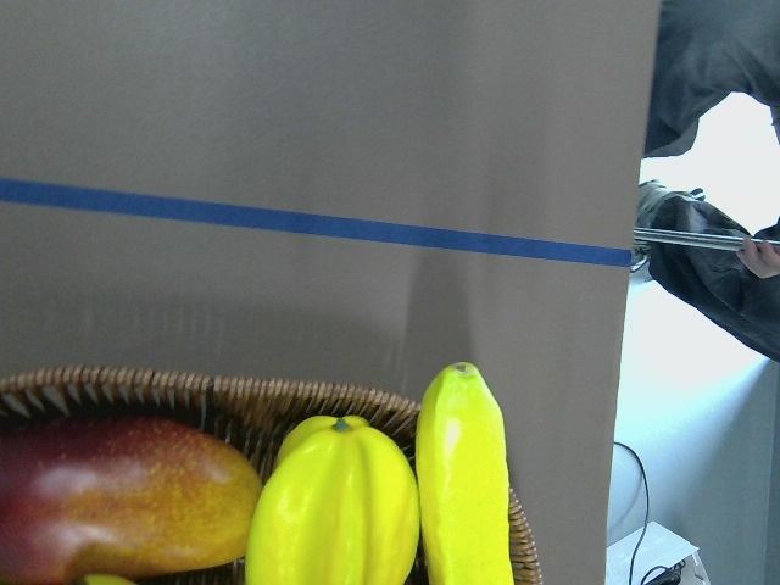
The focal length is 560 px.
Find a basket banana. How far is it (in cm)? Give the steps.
Location: (463, 475)
Edges: (418, 479), (509, 471)
Apparent span = √((509 − 418)² + (479 − 471)²) = 91 px
Real span ≈ 3.7 cm
Depth = focal length × real span ÷ apparent span = 560 × 3.7 ÷ 91 = 22.8 cm
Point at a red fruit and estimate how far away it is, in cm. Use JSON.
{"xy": [109, 499], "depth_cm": 20.4}
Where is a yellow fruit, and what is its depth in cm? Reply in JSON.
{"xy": [334, 506], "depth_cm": 21.1}
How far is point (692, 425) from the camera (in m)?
1.312
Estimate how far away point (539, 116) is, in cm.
31.1
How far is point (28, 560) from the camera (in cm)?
19.7
